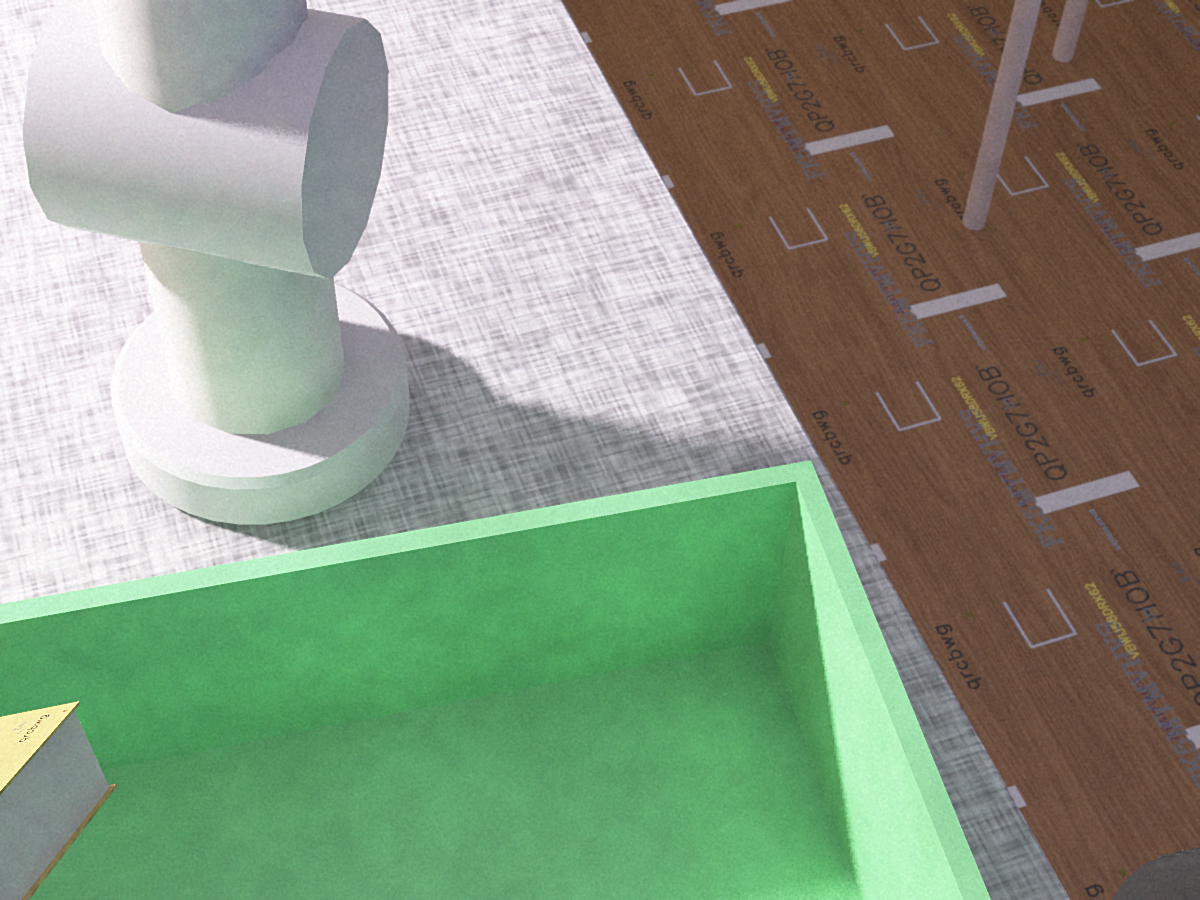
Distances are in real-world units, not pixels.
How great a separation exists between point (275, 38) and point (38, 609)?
0.788 ft

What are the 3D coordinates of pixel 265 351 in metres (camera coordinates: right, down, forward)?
(-0.152, -0.045, 0.820)

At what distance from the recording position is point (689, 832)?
76.8 centimetres

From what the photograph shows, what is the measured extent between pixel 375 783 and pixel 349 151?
0.887 ft

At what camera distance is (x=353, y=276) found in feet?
3.214

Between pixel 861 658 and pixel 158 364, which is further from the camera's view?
pixel 158 364

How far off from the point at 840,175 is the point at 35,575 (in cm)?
165.7

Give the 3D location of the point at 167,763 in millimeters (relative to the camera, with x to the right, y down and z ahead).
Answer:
(-187, 136, 783)

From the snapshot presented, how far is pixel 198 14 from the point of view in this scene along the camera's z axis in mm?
686

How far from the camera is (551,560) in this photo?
2.435ft

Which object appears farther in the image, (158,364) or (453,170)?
(453,170)

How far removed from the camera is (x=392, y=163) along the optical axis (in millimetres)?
1039

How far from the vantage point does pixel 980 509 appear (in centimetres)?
199.8

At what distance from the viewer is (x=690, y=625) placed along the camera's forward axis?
805 mm

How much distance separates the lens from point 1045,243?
7.457ft

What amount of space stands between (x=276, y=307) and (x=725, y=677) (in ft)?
0.855

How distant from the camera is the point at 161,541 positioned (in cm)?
86.3

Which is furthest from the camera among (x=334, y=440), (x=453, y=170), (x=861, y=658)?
(x=453, y=170)

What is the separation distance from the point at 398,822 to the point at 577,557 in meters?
0.139

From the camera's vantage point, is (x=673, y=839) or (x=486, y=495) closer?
(x=673, y=839)

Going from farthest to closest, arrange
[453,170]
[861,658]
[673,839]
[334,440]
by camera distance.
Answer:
[453,170] → [334,440] → [673,839] → [861,658]

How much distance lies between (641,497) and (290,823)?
0.205 m

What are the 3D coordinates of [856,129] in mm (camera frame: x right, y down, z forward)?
(341, -426, 2405)
